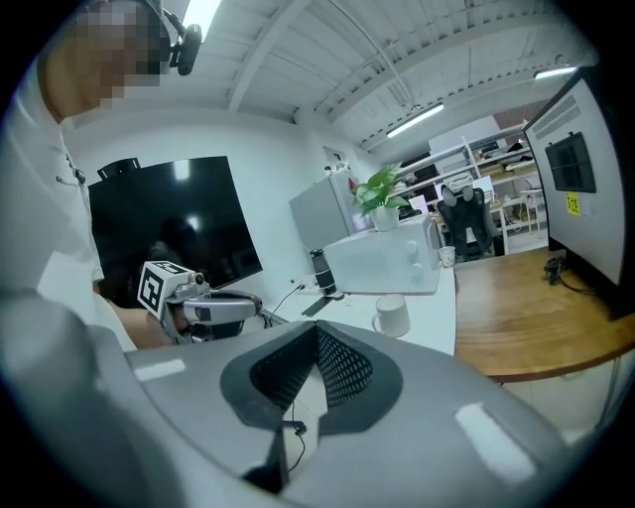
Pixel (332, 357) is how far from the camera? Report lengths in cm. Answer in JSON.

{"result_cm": 8.5}

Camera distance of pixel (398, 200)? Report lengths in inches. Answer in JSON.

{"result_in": 16.8}

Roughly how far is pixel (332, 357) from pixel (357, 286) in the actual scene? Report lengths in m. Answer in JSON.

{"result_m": 0.606}

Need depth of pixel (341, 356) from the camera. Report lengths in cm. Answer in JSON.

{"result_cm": 7.8}

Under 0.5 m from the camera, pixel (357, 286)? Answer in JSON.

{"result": false}

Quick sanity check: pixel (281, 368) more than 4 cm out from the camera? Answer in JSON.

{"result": true}

